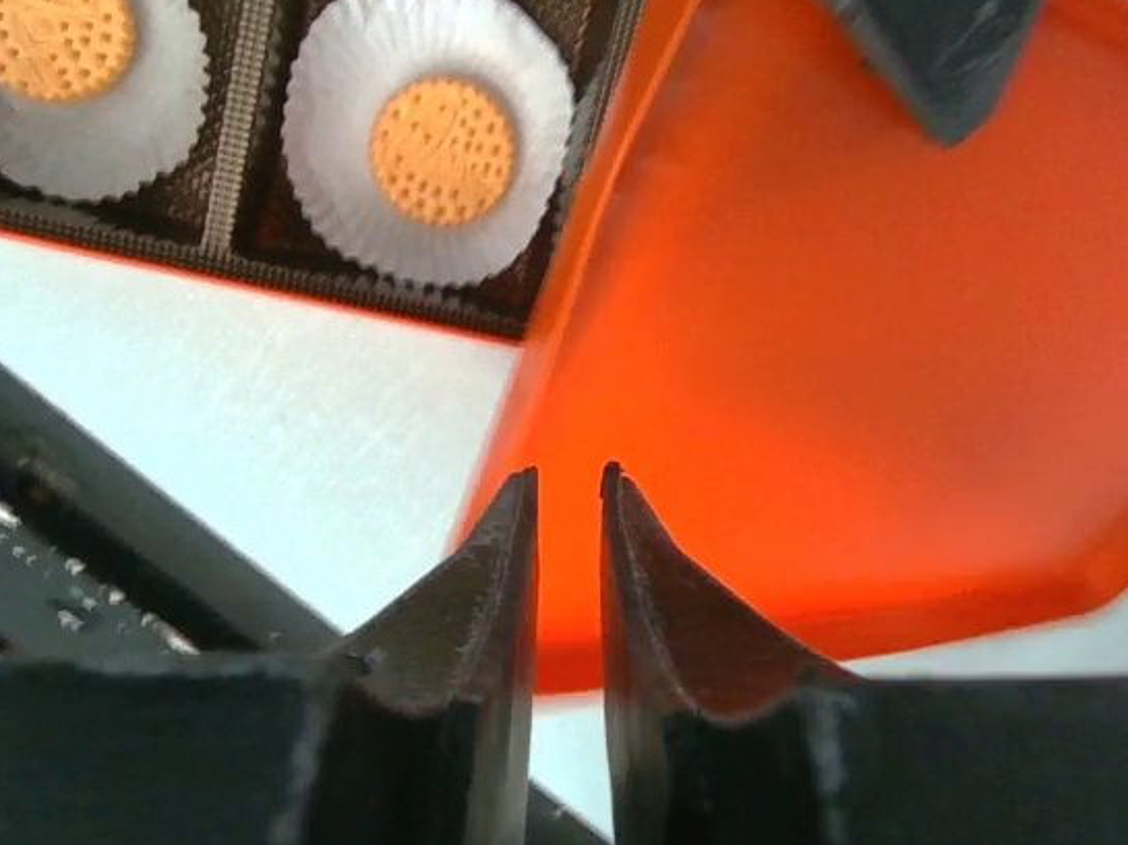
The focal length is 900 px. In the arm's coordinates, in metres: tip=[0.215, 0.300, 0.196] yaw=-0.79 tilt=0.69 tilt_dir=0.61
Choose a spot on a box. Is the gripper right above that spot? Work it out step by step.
Box: at (243, 141)
Spot straight below the gripper: (510, 352)
Gap right in the picture ≈ -0.077 m
Gap up in the picture ≈ 0.064 m
Picture right, in the arm's axes = (cos(yaw), sin(yaw)) = (cos(-0.79), sin(-0.79)) = (0.704, -0.710)
Picture up, in the arm's axes = (-sin(yaw), cos(yaw)) = (0.710, 0.704)
Move = gap right · picture right + gap up · picture up = -0.077 · (0.704, -0.710) + 0.064 · (0.710, 0.704) = (-0.009, 0.100) m
New position = tip + move = (0.215, 0.300) + (-0.009, 0.100) = (0.206, 0.400) m
Length of the move = √((-0.009)² + 0.100²) = 0.100 m
Lined up (within 0.02 m)? 0.100 ≥ 0.02, so no
